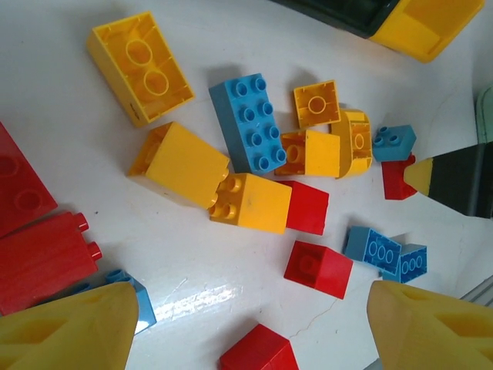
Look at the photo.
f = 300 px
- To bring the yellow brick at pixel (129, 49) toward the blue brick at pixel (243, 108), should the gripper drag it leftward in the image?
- no
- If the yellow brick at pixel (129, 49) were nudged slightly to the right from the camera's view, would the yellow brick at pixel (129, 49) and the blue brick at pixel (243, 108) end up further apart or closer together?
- closer together
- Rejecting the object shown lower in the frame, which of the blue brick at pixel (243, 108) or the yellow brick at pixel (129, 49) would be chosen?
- the yellow brick
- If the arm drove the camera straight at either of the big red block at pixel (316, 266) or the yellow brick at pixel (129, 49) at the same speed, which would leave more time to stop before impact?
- the big red block
